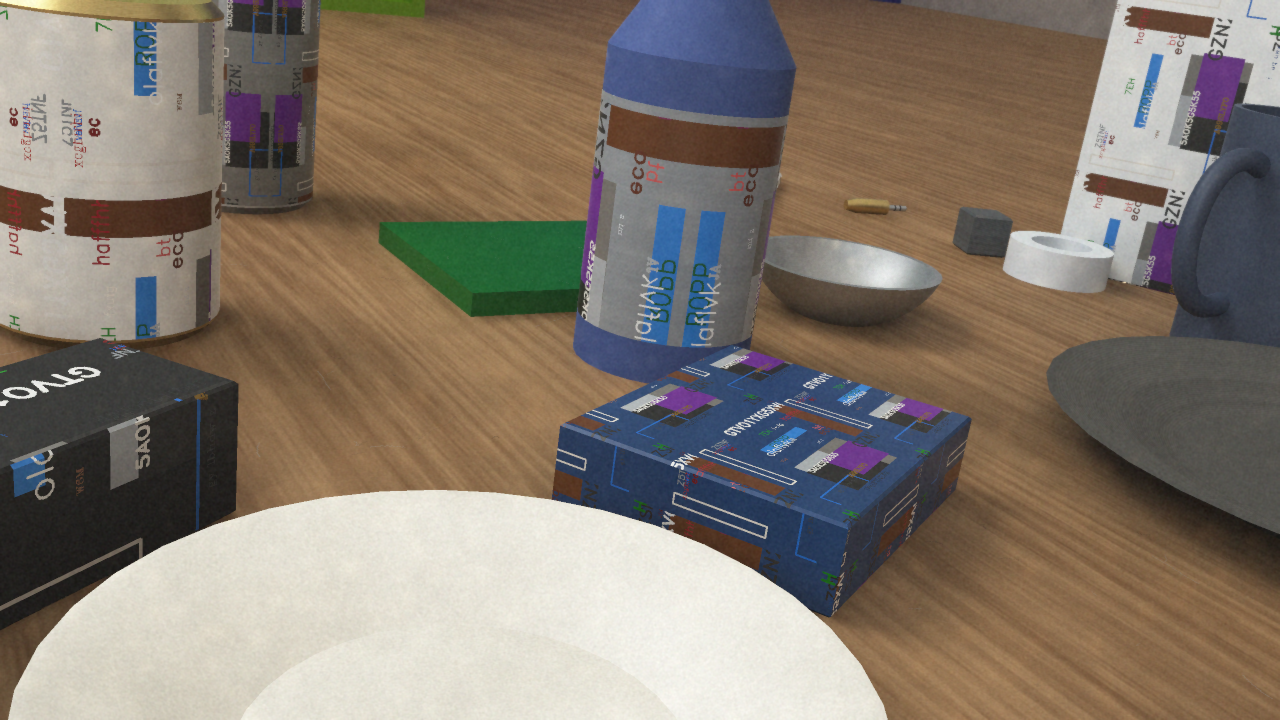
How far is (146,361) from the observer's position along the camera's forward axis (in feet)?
0.994

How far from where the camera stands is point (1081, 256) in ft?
2.114

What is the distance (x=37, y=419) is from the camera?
0.265 m

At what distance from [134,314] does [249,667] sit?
7.64 inches

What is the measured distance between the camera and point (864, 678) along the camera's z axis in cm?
23.9

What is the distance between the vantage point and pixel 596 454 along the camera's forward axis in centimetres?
32.3

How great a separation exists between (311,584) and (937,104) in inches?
51.52

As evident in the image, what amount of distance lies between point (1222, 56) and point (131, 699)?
0.609 meters

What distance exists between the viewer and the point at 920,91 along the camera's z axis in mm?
1576

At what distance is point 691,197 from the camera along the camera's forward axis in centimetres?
41.5

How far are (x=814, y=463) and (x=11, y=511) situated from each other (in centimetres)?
18.7

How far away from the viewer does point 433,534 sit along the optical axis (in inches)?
11.10

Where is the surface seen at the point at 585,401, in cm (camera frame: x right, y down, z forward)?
(-1.8, 1.4, 41.3)

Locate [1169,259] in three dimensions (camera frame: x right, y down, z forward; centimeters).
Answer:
(28.6, -5.4, 66.9)

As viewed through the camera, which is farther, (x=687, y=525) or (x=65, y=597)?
(x=687, y=525)

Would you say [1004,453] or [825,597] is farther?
[1004,453]

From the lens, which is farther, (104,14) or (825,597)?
(104,14)
